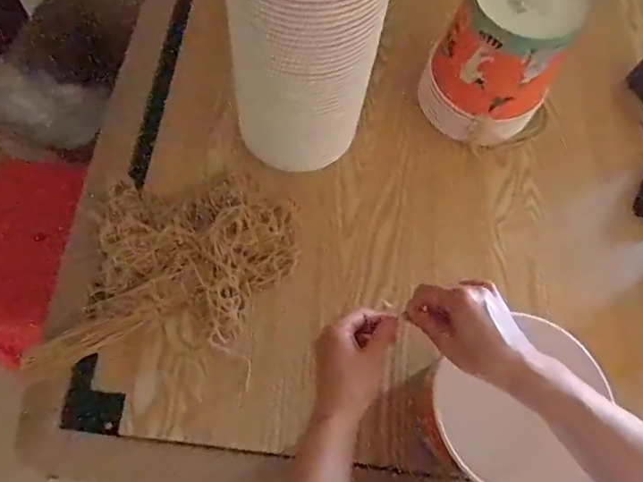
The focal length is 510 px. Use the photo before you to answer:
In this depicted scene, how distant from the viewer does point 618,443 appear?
390mm

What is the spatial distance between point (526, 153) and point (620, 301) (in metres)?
0.227

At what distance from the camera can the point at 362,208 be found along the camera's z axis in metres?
0.686

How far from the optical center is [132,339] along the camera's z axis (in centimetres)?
58.8

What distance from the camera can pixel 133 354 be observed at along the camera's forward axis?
58.5cm

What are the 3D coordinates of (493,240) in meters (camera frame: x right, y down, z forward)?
(0.224, -0.002, 0.684)

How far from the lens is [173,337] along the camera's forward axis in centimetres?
59.3

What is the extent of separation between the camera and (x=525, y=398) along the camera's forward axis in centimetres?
42.8

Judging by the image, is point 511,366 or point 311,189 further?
point 311,189

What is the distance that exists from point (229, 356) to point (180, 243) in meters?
0.144

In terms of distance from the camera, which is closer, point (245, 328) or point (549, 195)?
point (245, 328)

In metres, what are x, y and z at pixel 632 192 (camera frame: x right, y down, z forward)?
(0.429, -0.068, 0.727)

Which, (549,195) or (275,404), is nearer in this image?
(275,404)

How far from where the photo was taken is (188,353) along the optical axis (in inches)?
23.15

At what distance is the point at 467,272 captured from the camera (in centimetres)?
66.3

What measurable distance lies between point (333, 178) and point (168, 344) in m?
0.301

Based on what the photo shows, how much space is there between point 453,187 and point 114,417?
50.8 cm

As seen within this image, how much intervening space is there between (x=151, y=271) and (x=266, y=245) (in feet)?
0.461

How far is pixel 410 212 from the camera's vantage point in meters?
0.693

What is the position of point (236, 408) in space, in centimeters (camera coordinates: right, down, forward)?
(-9.7, 18.7, 57.8)

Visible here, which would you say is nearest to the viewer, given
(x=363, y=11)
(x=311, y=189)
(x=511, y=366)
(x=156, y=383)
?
(x=511, y=366)

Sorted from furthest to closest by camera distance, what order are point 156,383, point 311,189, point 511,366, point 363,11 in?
point 311,189 > point 156,383 > point 363,11 > point 511,366

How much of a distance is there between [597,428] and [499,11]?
0.433 meters
